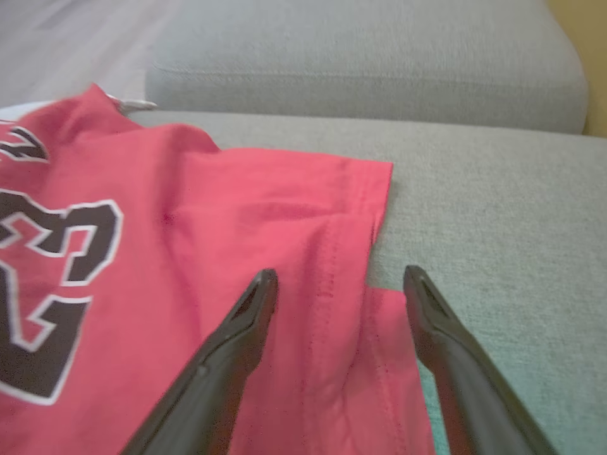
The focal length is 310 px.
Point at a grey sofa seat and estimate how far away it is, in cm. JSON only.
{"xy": [467, 62], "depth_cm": 33.1}
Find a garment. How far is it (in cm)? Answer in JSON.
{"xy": [110, 225], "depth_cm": 14.3}
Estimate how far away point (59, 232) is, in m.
0.149
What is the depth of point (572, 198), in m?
0.185
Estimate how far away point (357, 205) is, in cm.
16.4
